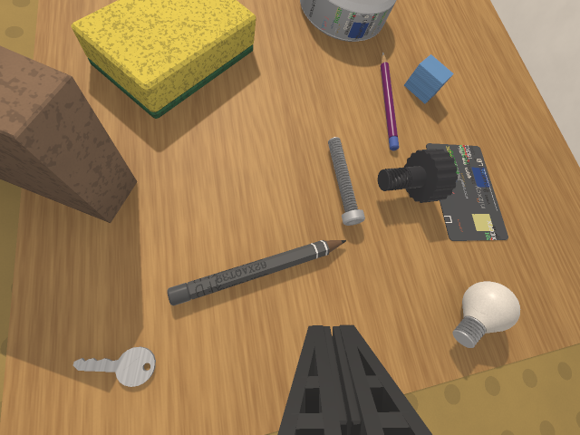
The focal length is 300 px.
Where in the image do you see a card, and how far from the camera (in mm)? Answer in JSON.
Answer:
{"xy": [471, 198], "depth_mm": 246}

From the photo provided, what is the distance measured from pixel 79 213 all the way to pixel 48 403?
0.10 metres

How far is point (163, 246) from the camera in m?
0.19

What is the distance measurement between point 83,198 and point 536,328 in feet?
1.00

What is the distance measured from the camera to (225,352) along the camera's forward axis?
0.17 metres

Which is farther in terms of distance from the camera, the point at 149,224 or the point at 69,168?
the point at 149,224

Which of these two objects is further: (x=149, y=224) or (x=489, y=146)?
(x=489, y=146)

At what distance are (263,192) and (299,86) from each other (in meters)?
0.10

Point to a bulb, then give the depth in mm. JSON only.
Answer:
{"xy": [486, 312], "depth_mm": 187}

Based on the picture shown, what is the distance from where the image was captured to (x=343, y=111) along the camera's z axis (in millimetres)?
252

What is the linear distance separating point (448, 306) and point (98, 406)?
0.22 m

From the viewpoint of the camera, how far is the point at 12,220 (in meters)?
0.18

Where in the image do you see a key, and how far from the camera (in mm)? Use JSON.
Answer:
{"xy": [123, 366], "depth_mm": 161}

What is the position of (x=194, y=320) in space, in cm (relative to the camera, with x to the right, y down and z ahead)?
(-5.6, 6.0, 17.8)

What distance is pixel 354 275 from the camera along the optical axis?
8.10 inches

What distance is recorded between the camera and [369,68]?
27.5 cm

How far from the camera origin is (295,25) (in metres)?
0.28

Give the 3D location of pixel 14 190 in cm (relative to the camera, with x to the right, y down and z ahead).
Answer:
(-16.7, -1.6, 18.3)

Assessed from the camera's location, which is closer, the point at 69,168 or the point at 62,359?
the point at 69,168

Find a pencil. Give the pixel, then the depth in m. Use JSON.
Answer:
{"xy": [250, 271], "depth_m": 0.183}

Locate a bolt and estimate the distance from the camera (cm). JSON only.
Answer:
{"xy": [344, 184], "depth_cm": 21.5}

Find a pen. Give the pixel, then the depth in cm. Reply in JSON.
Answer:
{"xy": [389, 105], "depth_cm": 25.5}

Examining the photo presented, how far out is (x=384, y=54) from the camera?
285 millimetres
